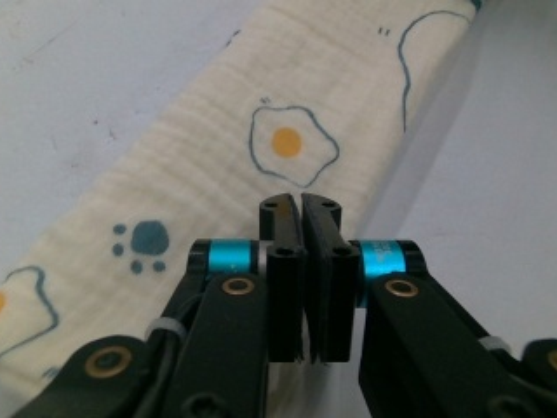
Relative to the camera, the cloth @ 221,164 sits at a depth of 0.11m.
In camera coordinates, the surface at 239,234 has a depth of 0.10m.
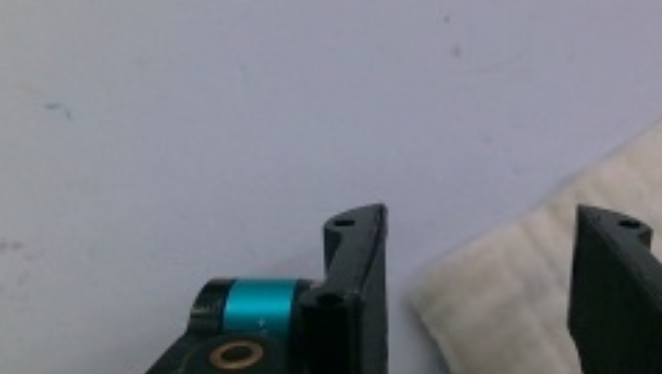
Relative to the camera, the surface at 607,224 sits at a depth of 0.09m.
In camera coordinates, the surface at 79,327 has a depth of 0.12m.
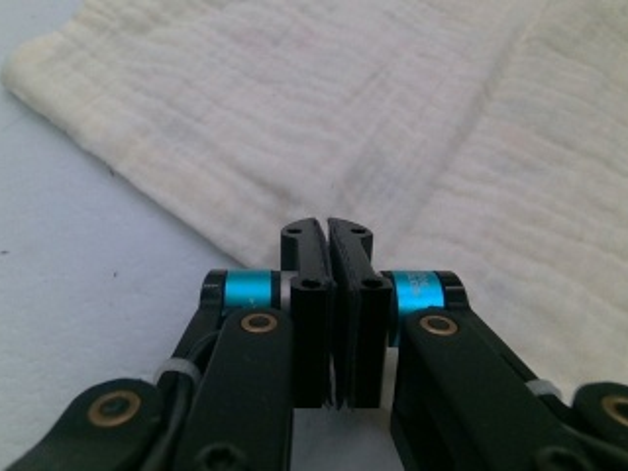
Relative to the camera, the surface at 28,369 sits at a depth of 0.11m.
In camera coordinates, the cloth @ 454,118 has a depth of 0.15m.
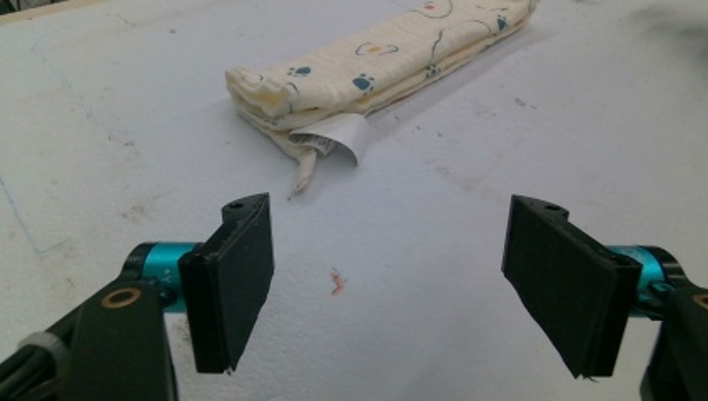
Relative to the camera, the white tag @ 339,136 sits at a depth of 0.20m.
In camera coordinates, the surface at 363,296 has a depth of 0.16m.
